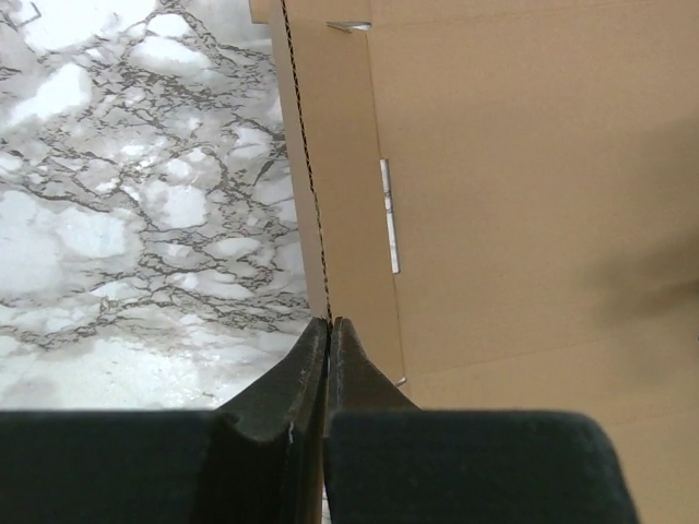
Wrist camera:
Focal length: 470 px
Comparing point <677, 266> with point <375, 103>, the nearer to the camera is point <375, 103>.
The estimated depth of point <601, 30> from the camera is twenty-four centimetres.
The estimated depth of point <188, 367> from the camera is twenty-five centimetres.
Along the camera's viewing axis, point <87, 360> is twenty-four centimetres out.
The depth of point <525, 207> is twenty-five centimetres.
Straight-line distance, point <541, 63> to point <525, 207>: seven centimetres.
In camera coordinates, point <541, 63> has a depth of twenty-four centimetres.
